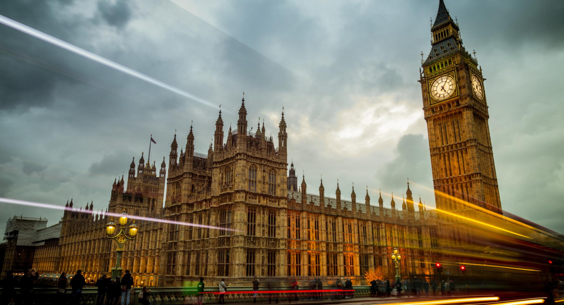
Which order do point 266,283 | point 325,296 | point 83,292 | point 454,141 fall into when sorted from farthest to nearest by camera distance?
point 454,141 → point 266,283 → point 325,296 → point 83,292

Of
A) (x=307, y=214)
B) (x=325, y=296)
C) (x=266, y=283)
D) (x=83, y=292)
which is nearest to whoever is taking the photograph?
(x=83, y=292)

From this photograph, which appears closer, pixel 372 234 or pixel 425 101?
pixel 372 234

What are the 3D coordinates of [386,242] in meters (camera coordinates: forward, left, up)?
(60.03, -17.07, -14.64)

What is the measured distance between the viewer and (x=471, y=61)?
76.1 m

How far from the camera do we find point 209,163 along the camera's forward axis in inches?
2174

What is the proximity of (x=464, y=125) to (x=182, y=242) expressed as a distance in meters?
54.7

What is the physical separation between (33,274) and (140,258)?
2242 inches

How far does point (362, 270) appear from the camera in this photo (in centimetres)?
5428

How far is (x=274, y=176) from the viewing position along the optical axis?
47.4 metres

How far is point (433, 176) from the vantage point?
239ft

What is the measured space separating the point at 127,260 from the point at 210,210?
1603 inches

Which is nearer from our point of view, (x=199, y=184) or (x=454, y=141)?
(x=199, y=184)

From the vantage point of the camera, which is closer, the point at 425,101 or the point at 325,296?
the point at 325,296

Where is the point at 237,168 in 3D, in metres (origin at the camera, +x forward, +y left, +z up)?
(44.19, 5.36, -1.91)

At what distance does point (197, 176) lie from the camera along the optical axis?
5500 centimetres

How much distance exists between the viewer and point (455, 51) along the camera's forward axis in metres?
74.4

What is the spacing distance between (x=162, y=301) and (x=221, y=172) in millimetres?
23988

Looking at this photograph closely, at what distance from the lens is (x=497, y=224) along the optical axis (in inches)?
901

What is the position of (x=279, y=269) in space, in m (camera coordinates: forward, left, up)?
(44.09, 0.35, -13.96)

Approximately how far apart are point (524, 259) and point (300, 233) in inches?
1181

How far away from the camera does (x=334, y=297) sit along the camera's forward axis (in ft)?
102

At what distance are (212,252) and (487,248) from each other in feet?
105
